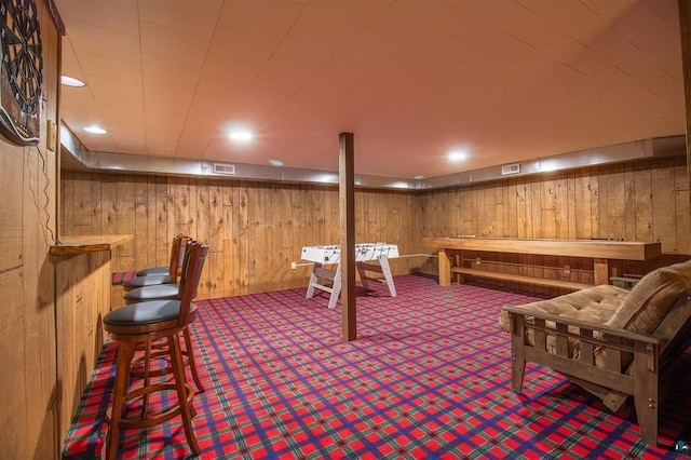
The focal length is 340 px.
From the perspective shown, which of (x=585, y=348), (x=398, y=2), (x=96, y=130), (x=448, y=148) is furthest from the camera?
(x=448, y=148)

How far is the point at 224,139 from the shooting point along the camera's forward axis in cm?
383

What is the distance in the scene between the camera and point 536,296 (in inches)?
205

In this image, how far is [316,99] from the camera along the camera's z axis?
2.65 metres

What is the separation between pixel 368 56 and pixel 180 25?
3.23 ft

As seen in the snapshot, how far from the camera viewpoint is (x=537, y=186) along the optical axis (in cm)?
560

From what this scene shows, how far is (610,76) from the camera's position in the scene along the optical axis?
227 cm

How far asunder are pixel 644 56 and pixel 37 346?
335 centimetres

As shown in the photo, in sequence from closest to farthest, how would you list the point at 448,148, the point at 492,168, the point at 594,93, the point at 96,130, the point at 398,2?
the point at 398,2 → the point at 594,93 → the point at 96,130 → the point at 448,148 → the point at 492,168

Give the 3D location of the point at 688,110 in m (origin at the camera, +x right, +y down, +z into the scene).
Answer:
(1.24, -0.43, 1.25)

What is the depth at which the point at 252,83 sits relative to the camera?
233 centimetres

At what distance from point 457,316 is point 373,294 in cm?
165

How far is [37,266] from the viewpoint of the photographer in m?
1.33

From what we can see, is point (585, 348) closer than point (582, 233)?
Yes

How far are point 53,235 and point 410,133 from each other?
3081mm

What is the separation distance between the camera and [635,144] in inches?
159

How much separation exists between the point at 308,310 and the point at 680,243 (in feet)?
15.4

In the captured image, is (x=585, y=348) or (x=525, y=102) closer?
(x=585, y=348)

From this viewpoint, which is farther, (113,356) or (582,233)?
(582,233)

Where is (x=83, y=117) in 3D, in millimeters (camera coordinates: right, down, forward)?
(-2276, -981, 2980)

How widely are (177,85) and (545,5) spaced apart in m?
2.20

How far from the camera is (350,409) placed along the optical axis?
2.09 metres

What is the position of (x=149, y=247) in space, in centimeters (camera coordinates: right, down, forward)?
(-281, 26, 493)
